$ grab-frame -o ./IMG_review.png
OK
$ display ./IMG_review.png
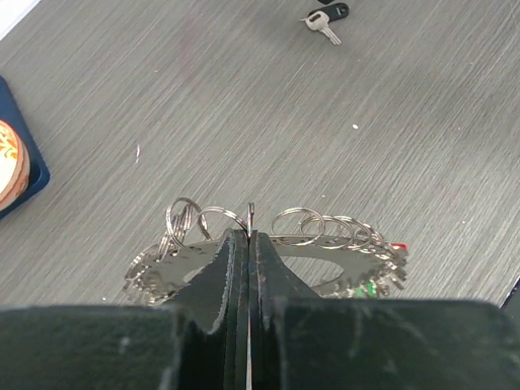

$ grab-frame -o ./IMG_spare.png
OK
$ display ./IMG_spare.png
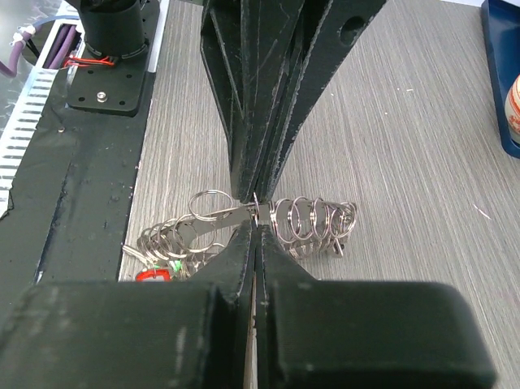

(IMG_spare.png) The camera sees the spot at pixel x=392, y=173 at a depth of 36 cm.
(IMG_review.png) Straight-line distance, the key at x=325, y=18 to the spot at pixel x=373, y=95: 12 cm.
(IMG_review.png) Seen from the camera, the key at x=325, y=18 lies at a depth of 45 cm.
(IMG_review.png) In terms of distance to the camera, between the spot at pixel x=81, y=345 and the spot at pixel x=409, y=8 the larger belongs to the spot at pixel x=409, y=8.
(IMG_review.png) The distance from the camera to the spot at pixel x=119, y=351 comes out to 3 cm.
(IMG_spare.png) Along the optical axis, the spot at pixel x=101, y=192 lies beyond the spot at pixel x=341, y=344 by 26 cm.
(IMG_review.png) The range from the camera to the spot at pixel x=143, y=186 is 43 cm.
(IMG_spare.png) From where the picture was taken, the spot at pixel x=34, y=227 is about 26 cm away.
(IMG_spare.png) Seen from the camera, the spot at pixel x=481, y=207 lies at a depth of 36 cm.
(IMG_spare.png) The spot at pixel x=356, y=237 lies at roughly 31 cm from the camera.
